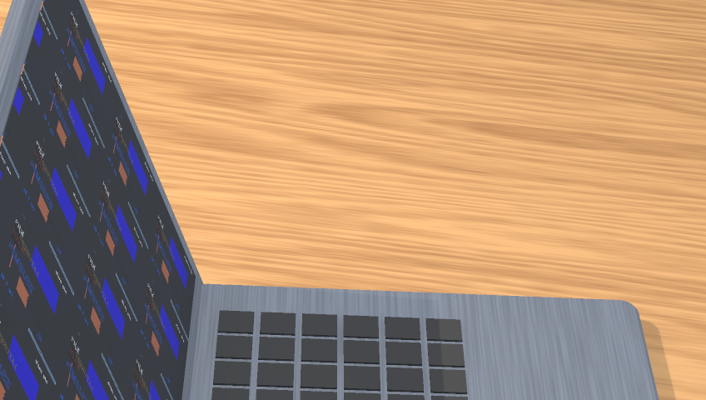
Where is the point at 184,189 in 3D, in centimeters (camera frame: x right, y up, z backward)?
(-8.7, 0.5, -96.5)

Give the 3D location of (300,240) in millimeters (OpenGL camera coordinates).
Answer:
(-26, -20, -931)

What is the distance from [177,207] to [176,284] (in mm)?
130

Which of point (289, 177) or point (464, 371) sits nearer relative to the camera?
point (464, 371)

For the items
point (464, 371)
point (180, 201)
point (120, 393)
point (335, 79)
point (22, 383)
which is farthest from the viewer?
point (335, 79)

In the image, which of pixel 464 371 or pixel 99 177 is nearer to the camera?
pixel 99 177

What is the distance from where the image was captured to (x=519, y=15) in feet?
3.791

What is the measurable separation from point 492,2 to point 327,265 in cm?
31.5

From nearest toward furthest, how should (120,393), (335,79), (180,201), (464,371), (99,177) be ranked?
(120,393) < (99,177) < (464,371) < (180,201) < (335,79)

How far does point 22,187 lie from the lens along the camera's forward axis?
0.653 metres

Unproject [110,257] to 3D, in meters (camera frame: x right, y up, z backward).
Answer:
(-0.096, -0.023, -0.736)

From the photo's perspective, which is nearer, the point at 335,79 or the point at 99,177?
the point at 99,177

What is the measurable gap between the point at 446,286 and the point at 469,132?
15.1 cm

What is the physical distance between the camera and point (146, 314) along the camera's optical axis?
76.6 centimetres

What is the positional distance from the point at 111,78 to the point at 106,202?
7.7 centimetres

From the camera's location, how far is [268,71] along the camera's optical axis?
3.535 ft

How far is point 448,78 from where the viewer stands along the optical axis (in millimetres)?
1081

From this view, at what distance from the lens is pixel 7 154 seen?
25.42 inches

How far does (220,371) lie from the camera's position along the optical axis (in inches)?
32.15

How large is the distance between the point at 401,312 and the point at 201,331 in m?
0.093

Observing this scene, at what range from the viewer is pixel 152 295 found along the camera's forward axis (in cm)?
78.3

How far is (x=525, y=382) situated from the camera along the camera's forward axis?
823 mm

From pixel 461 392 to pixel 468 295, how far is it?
0.247 ft
